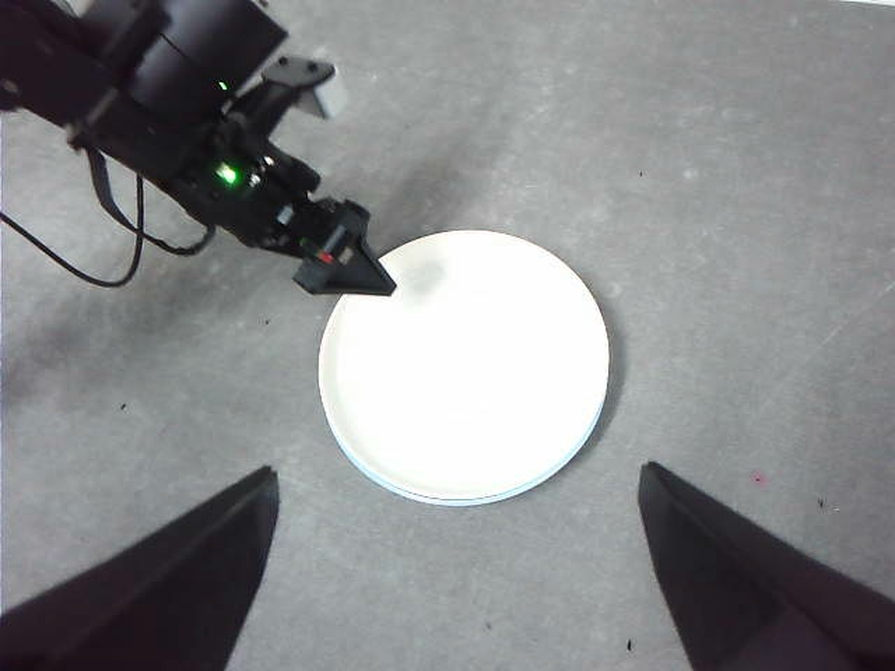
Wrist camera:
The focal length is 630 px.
Q1. With respect to the gripper, is the blue plate seen at (421, 492) located on the left or on the right?
A1. left

Q2. Moving forward 200 millimetres along where it's aimed, does the hand stay short of the white plate seen at (469, 364)? Write 1 for yes and 0 for no.
A2. 1

Q3. Compute the lateral displacement of the white plate seen at (469, 364) from the center of the fingertips. [mm] A rough figure will do. Spell it out.
A3. right by eight millimetres

Q4. Forward gap along the approach axis between gripper tips and the blue plate seen at (421, 492) (mm)? A rough figure will do. Spell it out.
A4. two hundred thirty-four millimetres

Q5. For pointing straight at the blue plate seen at (421, 492), is the needed shift up or down in the camera frame?
A5. down

